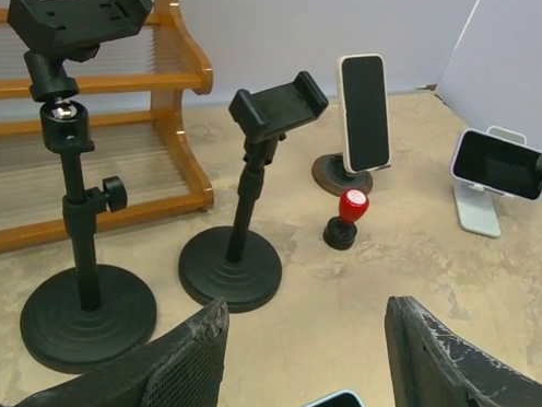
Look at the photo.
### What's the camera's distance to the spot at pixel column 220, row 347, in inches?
I'd estimate 5.3 in.

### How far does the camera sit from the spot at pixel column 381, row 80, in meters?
Somewhere near 0.616 m.

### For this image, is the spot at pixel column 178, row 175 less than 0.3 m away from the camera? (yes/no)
no

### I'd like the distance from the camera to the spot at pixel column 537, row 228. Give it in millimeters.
Looks like 704 mm.

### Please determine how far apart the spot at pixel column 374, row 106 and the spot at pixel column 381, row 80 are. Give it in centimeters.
Roughly 3.6 cm.

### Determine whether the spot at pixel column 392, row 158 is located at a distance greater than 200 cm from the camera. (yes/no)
no

